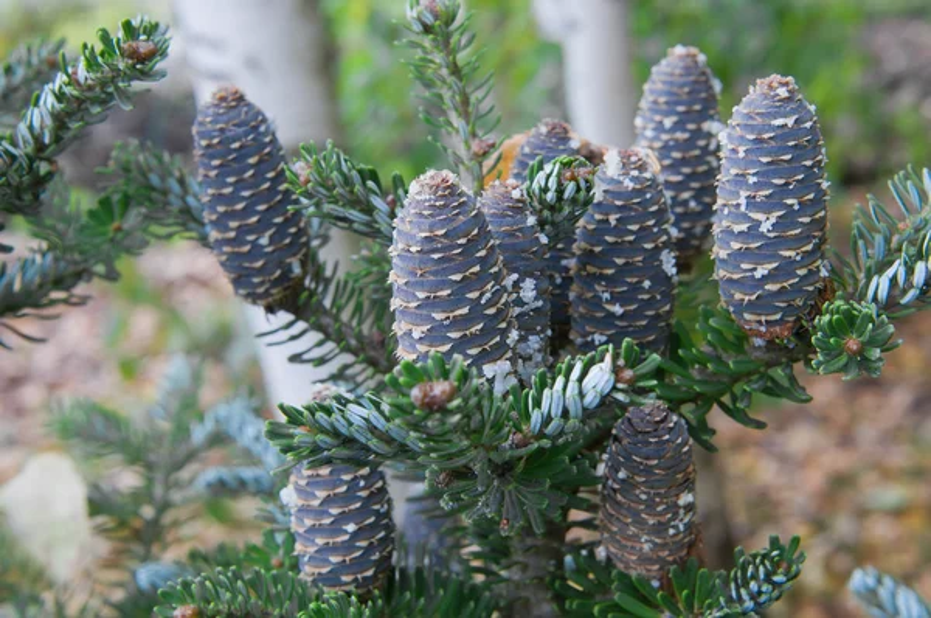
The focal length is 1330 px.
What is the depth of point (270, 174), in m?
0.353
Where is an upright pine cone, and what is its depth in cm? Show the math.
Location: (771, 211)
Endpoints: (768, 336), (775, 75)
Span in pixels = sqrt((775 - 768)**2 + (336 - 75)**2) = 261 px
Actual span ~ 6.3 cm
Distance = focal length * actual span / span in pixels = 1330 * 6.3 / 261 = 32.1 cm
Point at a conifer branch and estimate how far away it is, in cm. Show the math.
Location: (474, 433)
Endpoints: (272, 440), (654, 384)
Span in pixels = sqrt((654 - 272)**2 + (440 - 384)**2) = 386 px
Actual span ~ 8.4 cm
Distance = focal length * actual span / span in pixels = 1330 * 8.4 / 386 = 28.9 cm
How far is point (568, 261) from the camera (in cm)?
34.4
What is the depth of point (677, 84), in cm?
38.1
